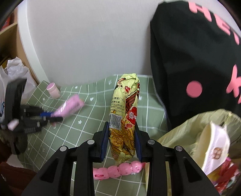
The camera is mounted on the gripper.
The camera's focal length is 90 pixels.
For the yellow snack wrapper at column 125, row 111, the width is 1.2 inches.
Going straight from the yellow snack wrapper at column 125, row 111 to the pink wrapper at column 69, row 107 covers 6.7 inches.
